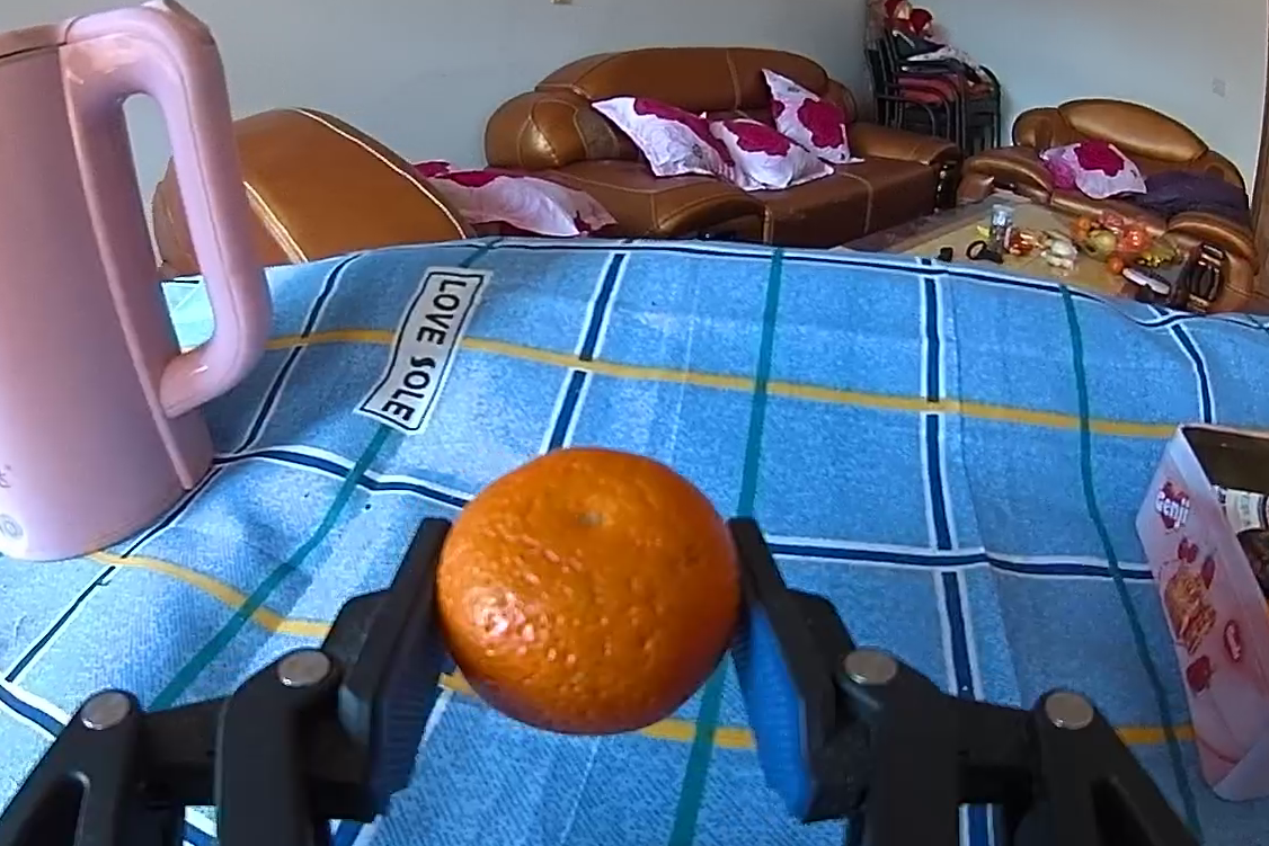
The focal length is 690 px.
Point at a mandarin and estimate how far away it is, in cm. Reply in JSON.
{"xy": [591, 575], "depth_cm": 8.7}
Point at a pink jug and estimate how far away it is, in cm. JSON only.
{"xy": [64, 397], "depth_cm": 21.8}
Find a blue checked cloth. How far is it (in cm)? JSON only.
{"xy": [941, 447], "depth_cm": 26.5}
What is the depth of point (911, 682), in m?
0.071
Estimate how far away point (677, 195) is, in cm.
194.5
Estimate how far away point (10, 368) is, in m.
0.199
